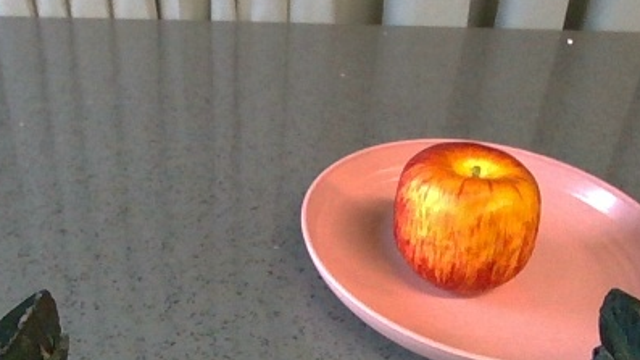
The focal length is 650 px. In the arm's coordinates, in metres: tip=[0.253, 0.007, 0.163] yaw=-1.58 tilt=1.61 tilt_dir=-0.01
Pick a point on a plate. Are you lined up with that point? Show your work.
Plate: at (584, 309)
Going straight down, the gripper lands: below the image
Error right in the image ~ 0.158 m
Error up in the image ~ 0.169 m
Image right, in the arm's axes = (cos(yaw), sin(yaw)) = (cos(-1.58), sin(-1.58)) = (-0.009, -1.000)
Image up, in the arm's axes = (-sin(yaw), cos(yaw)) = (1.000, -0.009)
Move = error right * image right + error up * image up = 0.158 * (-0.009, -1.000) + 0.169 * (1.000, -0.009) = (0.168, -0.160) m
New position = tip + move = (0.253, 0.007) + (0.168, -0.160) = (0.421, -0.153) m
Distance to move = sqrt(0.168**2 + (-0.160)**2) = 0.232 m
Lined up (within 0.02 m)? 0.232 >= 0.02, so no
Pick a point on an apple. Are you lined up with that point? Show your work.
Apple: at (466, 215)
Going straight down, the gripper lands: below the image
Error right in the image ~ 0.087 m
Error up in the image ~ 0.167 m
Image right, in the arm's axes = (cos(yaw), sin(yaw)) = (cos(-1.58), sin(-1.58)) = (-0.009, -1.000)
Image up, in the arm's axes = (-sin(yaw), cos(yaw)) = (1.000, -0.009)
Move = error right * image right + error up * image up = 0.087 * (-0.009, -1.000) + 0.167 * (1.000, -0.009) = (0.166, -0.089) m
New position = tip + move = (0.253, 0.007) + (0.166, -0.089) = (0.419, -0.082) m
Distance to move = sqrt(0.166**2 + (-0.089)**2) = 0.188 m
Lined up (within 0.02 m)? 0.188 >= 0.02, so no
